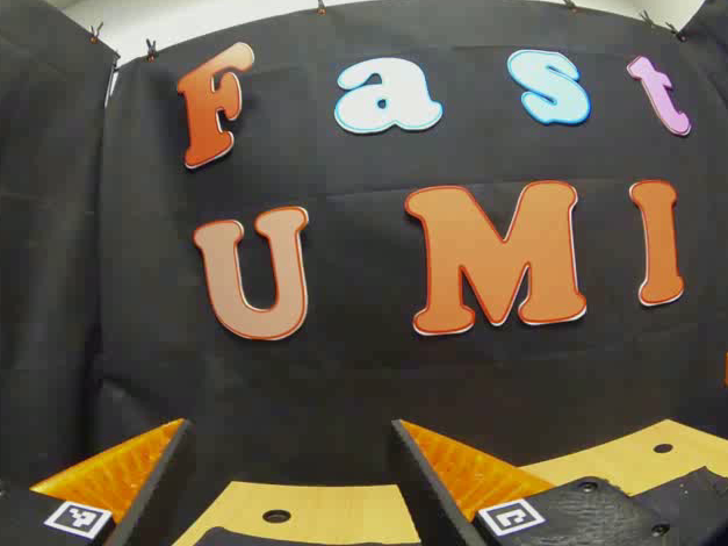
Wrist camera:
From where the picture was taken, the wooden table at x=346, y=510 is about 626 mm away.
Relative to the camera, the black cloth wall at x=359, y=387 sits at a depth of 746 mm.
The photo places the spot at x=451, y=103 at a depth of 737 mm.
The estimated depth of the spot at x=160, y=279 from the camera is 822 mm.
